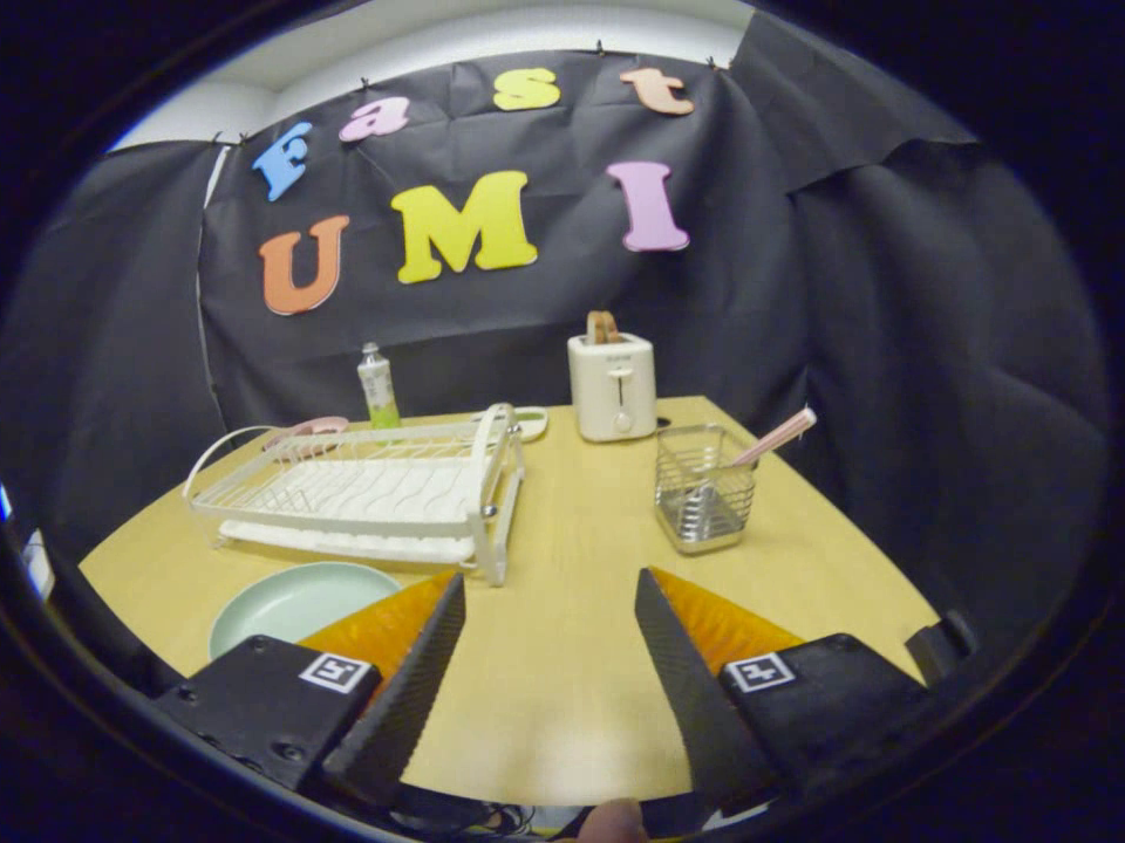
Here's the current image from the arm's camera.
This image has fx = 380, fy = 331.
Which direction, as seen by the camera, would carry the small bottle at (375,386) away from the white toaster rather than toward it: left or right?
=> Left
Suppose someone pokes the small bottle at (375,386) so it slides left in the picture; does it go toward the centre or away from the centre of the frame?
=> Away from the centre
